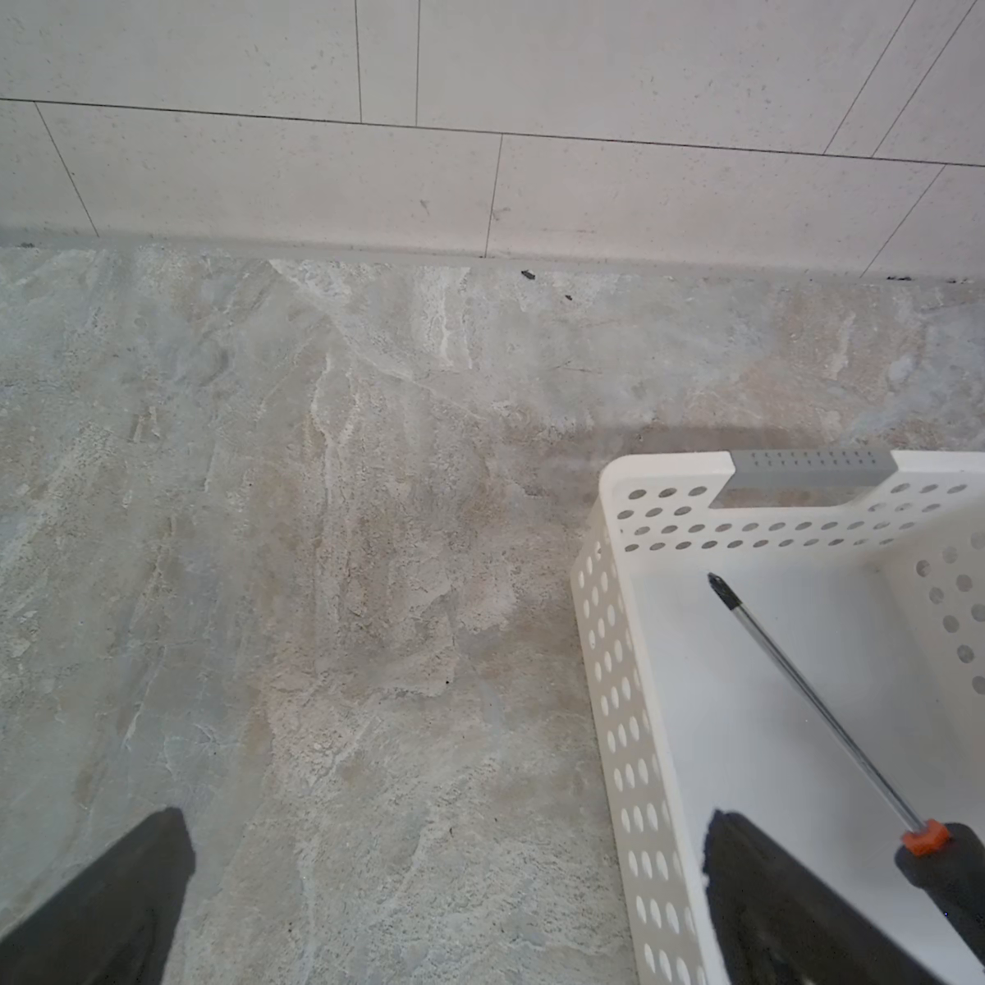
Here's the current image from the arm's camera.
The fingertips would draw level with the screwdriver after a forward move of 6.7 centimetres.
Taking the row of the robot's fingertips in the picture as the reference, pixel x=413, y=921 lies below it.
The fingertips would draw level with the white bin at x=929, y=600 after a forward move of 17.6 centimetres.
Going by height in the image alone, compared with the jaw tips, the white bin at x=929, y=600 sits higher.
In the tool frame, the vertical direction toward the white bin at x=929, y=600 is down.
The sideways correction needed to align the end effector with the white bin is 25.0 centimetres right.
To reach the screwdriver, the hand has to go right.
